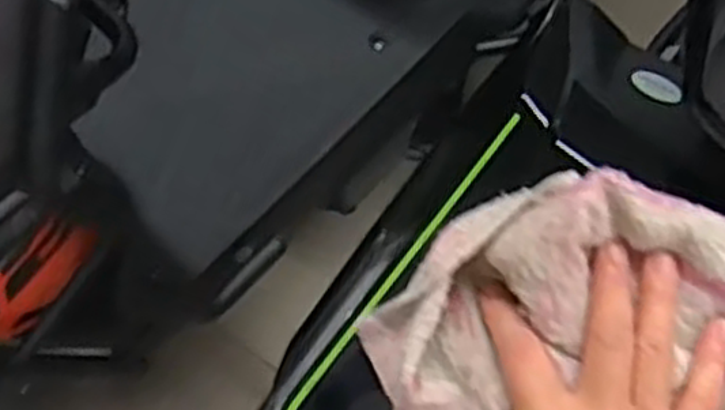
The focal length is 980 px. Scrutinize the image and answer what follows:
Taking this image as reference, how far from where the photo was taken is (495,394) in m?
0.431

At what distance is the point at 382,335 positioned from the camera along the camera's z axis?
46.5cm

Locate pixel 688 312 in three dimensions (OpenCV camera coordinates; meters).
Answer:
(0.146, 0.048, 0.428)

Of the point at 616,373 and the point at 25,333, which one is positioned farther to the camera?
the point at 25,333

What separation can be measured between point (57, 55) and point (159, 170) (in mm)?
615

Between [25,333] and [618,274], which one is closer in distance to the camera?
[618,274]

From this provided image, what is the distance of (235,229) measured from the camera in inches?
46.91

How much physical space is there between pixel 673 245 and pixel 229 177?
0.910m

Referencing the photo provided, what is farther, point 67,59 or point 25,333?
point 25,333

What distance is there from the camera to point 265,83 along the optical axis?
1.334m

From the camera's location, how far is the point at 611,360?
0.412 m

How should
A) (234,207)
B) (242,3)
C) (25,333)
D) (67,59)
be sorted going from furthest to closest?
(242,3) → (234,207) → (25,333) → (67,59)

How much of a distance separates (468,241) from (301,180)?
2.488 ft

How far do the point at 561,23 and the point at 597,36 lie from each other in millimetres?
25

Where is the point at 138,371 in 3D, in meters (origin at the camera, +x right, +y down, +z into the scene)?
(-0.305, 0.226, 1.342)

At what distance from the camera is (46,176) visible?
2.510 feet

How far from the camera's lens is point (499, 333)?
43.5 cm

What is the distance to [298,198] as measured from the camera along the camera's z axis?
1.191 meters

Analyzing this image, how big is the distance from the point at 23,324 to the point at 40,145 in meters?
0.212

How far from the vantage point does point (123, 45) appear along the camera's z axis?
80.4cm

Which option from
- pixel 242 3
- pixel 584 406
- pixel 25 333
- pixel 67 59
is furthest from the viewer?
pixel 242 3

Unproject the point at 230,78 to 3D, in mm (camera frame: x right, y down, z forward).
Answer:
(-180, -172, 1356)
